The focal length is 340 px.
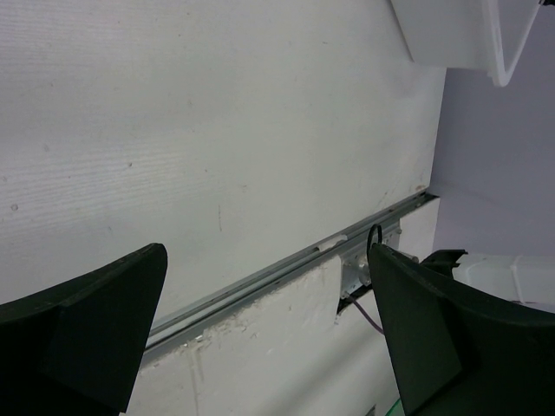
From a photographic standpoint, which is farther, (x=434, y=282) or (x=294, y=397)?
(x=294, y=397)

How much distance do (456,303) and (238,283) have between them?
1.145 ft

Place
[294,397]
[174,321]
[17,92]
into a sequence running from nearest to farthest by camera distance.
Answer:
[17,92] < [174,321] < [294,397]

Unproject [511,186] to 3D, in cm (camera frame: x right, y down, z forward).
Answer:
(48.5, -5.4, 70.2)

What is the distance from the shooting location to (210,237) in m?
0.360

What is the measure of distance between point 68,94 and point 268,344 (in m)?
0.382

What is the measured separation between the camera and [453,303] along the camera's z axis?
8.0cm

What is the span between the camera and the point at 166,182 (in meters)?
0.309

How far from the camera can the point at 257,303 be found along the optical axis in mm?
435

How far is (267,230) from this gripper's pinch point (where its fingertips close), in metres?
0.272

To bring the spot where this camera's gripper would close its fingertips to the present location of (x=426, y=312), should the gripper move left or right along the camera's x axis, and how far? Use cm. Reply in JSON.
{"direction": "right", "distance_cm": 4.7}

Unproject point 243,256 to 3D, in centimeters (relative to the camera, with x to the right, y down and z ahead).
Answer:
(-4.3, 5.3, 40.2)

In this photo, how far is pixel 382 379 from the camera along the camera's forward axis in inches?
33.84

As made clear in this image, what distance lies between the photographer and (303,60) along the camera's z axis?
39.1 cm

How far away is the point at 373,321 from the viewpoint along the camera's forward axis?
0.712 metres

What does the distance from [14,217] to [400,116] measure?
559 millimetres

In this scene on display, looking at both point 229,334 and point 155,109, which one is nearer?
point 155,109

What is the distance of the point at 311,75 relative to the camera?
1.337ft

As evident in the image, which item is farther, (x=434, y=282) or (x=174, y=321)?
(x=174, y=321)

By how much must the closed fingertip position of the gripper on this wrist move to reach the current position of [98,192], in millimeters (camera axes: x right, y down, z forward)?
(-139, -32, 120)

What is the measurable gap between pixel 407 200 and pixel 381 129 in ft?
0.728

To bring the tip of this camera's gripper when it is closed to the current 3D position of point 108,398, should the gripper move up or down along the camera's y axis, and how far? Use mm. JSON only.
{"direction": "down", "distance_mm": 39}

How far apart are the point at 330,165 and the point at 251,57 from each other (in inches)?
7.68

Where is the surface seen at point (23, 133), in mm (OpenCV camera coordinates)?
(-173, -54, 226)

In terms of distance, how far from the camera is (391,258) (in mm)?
123

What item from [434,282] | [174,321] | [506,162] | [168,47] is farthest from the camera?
[506,162]
